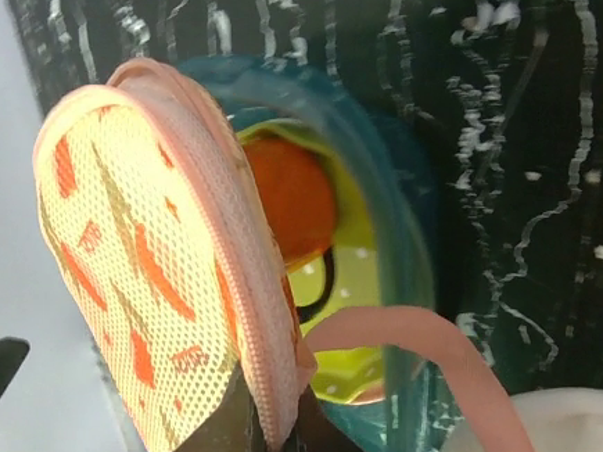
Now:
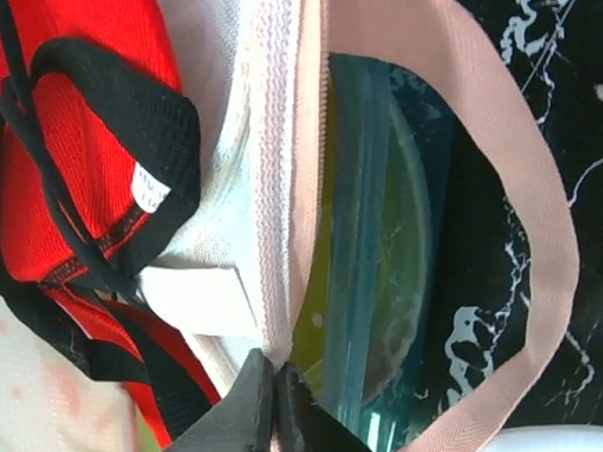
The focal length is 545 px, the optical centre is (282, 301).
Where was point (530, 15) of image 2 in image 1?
[477, 127]
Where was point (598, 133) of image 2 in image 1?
[532, 201]
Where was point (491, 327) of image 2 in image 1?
[485, 325]
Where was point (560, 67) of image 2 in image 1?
[502, 160]
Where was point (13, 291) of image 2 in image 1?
hidden
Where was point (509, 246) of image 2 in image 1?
[488, 271]
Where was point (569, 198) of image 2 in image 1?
[521, 241]
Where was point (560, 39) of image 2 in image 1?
[499, 143]
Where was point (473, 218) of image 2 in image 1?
[459, 254]
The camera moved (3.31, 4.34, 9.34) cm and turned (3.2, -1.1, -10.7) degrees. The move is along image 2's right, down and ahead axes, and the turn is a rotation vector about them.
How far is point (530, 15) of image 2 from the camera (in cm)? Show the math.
Same point in image 1: (477, 127)
Lens distortion: small
Without the rotation = (477, 127) rotated by (-3.2, 1.1, 10.7) degrees = (512, 198)
Parallax in y = 198 - 15 = 183 px
Pixels from centre = 198 - 301 = -103 px
Depth = (focal length * move down - pixels from centre * move ahead) / parallax = (545 * 4.34 - (-103) * 9.34) / 183 = (2365.3 - (-962.02)) / 183 = 3327.32 / 183 = 18.2 cm
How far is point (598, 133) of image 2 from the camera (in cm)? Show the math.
Same point in image 1: (532, 201)
Lens distortion: small
Without the rotation = (532, 201) rotated by (-3.2, 1.1, 10.7) degrees = (555, 280)
Parallax in y = 280 - 133 = 147 px
Pixels from centre = 280 - 301 = -21 px
Depth = (focal length * move down - pixels from centre * move ahead) / parallax = (545 * 4.34 - (-21) * 9.34) / 147 = (2365.3 - (-196.14)) / 147 = 2561.44 / 147 = 17.4 cm
